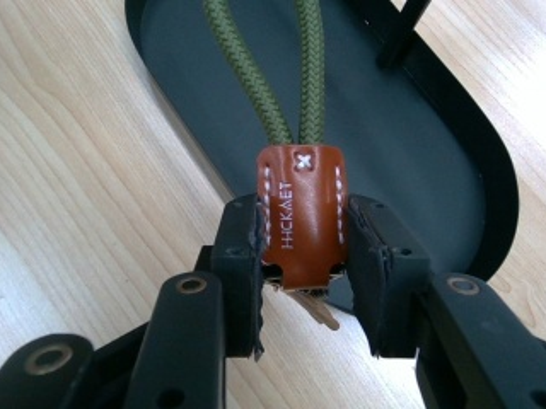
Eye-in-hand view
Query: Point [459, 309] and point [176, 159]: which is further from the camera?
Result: point [176, 159]
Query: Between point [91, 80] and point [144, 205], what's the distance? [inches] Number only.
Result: 3.7
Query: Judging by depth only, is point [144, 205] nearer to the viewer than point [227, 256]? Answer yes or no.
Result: no
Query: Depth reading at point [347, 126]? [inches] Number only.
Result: 9.7
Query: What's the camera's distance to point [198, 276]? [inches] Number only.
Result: 2.8
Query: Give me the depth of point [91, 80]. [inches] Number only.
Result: 9.7
